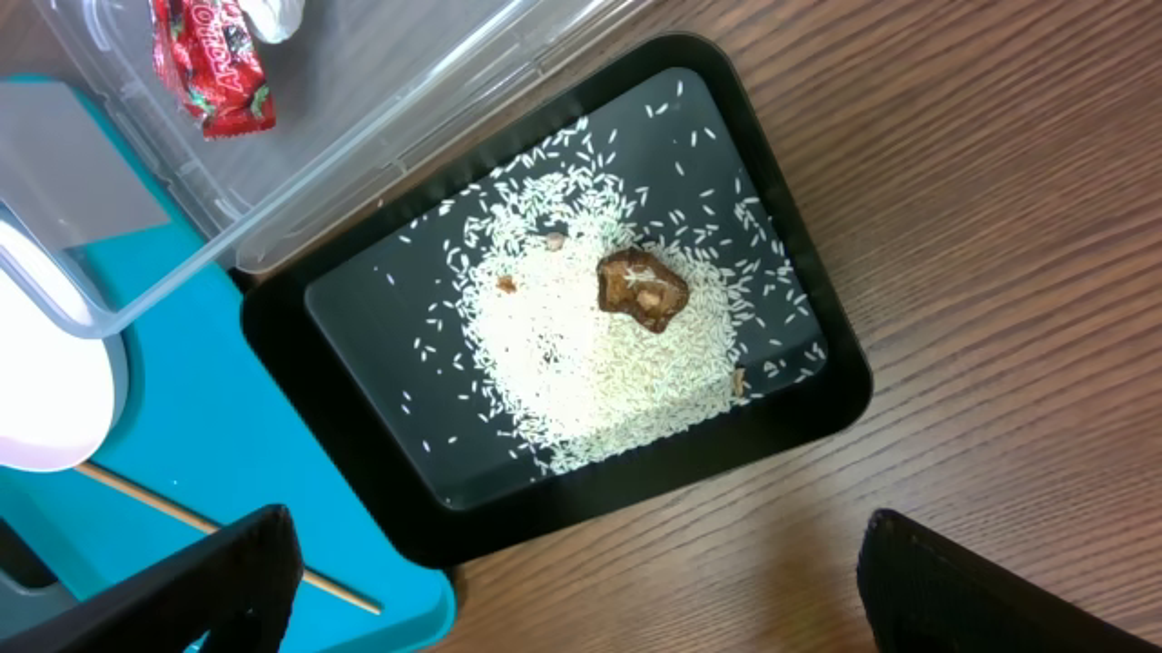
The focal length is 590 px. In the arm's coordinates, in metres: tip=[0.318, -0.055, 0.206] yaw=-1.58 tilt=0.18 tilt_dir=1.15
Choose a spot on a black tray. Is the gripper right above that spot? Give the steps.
Black tray: at (445, 532)
Spot straight below the gripper: (647, 252)
Gap right in the image ≈ -0.114 m
Gap up in the image ≈ -0.177 m
Image right, in the arm's axes = (cos(yaw), sin(yaw)) = (cos(-1.58), sin(-1.58)) = (-0.009, -1.000)
Image up, in the arm's axes = (-sin(yaw), cos(yaw)) = (1.000, -0.009)
Move = gap right * image right + gap up * image up = -0.114 * (-0.009, -1.000) + (-0.177) * (1.000, -0.009) = (-0.176, 0.116) m
New position = tip + move = (0.318, -0.055) + (-0.176, 0.116) = (0.142, 0.061) m
Length of the move = sqrt((-0.176)^2 + 0.116^2) = 0.211 m
Lined up (within 0.02 m)? 0.211 >= 0.02, so no
